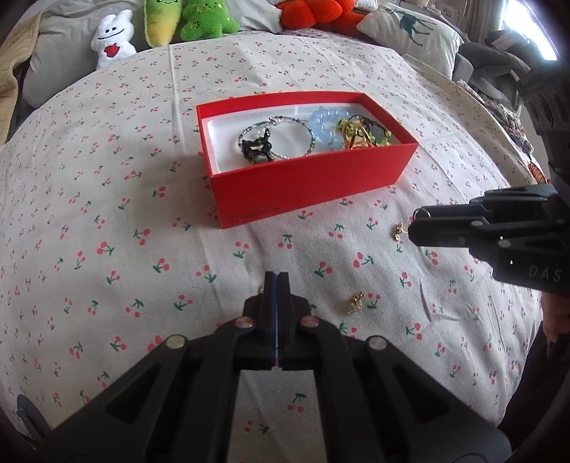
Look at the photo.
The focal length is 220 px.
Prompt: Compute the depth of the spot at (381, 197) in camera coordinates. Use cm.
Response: 18.6 centimetres

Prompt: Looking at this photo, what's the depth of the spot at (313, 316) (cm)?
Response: 8.1 centimetres

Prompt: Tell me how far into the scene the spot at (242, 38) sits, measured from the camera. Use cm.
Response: 31.8 centimetres

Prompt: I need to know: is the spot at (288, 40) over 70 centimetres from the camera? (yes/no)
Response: no

